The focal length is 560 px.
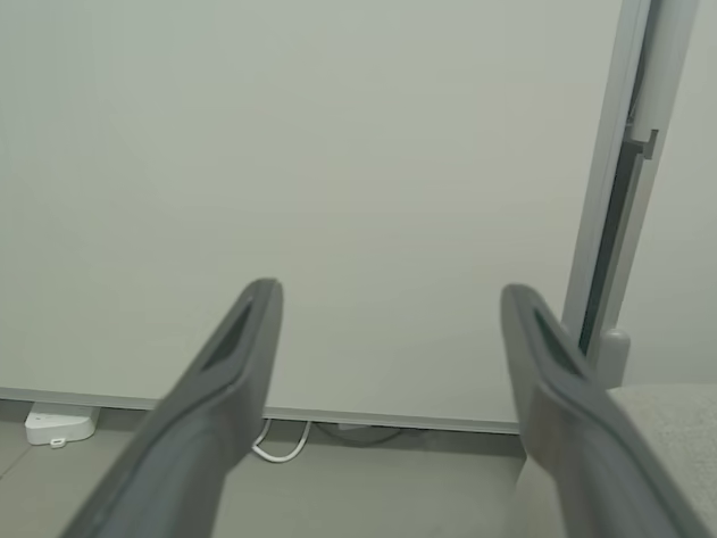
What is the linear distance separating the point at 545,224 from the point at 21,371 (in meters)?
0.76

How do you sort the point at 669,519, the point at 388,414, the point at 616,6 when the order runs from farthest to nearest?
the point at 388,414 → the point at 616,6 → the point at 669,519

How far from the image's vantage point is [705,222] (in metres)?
0.63

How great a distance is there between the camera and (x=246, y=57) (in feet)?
2.02

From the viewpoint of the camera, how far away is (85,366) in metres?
0.81

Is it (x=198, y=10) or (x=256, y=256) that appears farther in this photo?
(x=256, y=256)

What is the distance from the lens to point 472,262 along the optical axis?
0.69 m

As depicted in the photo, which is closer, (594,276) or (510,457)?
(594,276)

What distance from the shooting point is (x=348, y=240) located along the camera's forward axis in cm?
69.1

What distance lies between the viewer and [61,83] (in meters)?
0.65

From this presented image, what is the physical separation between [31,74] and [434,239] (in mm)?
503

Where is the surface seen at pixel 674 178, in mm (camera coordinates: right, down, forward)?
(366, -106, 617)

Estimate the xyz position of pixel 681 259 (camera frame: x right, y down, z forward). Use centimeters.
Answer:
(39.8, -1.1, 65.6)

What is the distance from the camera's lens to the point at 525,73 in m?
0.59

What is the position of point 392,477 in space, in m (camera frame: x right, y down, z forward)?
(0.048, 0.299, 0.794)

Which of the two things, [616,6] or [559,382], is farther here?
[616,6]

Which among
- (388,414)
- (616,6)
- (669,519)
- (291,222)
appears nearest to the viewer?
(669,519)

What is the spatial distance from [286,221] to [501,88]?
0.971 ft

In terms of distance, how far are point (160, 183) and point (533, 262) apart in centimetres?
46.6

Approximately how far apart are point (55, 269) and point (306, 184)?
1.177 ft

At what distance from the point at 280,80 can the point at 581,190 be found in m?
0.37

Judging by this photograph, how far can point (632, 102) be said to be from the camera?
0.60 m

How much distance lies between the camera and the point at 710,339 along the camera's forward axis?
0.70 meters
